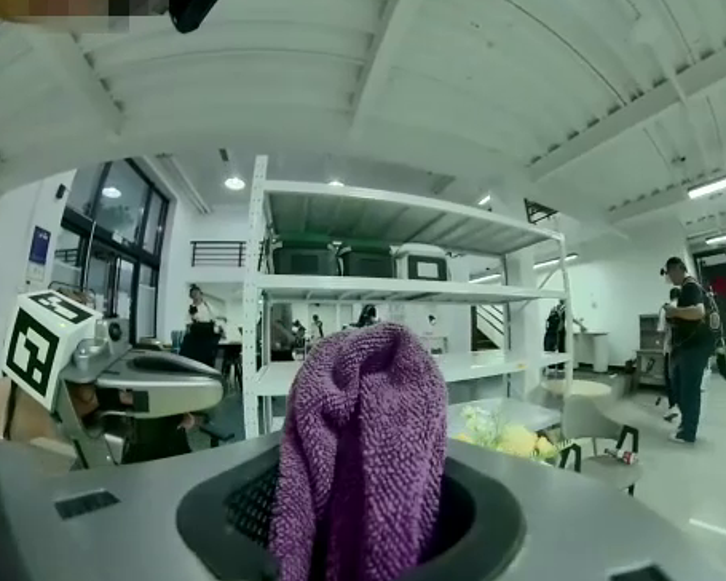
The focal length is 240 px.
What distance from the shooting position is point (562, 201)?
2437mm

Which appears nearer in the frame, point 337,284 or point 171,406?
point 171,406

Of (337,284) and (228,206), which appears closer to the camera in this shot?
(337,284)

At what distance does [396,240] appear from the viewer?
172.1 centimetres

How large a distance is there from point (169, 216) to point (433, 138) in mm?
6585

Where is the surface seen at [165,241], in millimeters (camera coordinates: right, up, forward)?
(-5073, 1354, 5128)

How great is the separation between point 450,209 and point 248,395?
128.1 cm

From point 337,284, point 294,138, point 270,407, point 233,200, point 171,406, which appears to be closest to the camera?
point 171,406

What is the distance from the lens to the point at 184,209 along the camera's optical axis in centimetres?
564.7

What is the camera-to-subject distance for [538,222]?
4.125 meters

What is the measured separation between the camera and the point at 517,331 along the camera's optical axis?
1865 millimetres

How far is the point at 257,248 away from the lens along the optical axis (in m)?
0.916

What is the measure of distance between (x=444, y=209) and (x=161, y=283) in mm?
6666

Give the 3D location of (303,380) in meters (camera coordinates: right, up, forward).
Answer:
(-0.021, -0.032, 0.080)

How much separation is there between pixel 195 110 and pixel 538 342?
3383 millimetres

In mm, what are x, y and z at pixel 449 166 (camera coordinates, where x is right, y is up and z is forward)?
(758, 1094, 1973)

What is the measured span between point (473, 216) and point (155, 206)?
701.8 cm

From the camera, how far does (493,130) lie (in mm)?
1821

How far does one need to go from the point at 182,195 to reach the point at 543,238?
25.048 ft

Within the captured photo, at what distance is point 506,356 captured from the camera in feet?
4.783

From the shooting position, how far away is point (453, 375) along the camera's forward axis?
107.6 cm

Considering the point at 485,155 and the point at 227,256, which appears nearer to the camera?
the point at 485,155

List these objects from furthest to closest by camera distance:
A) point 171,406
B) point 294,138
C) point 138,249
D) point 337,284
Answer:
point 138,249
point 294,138
point 337,284
point 171,406
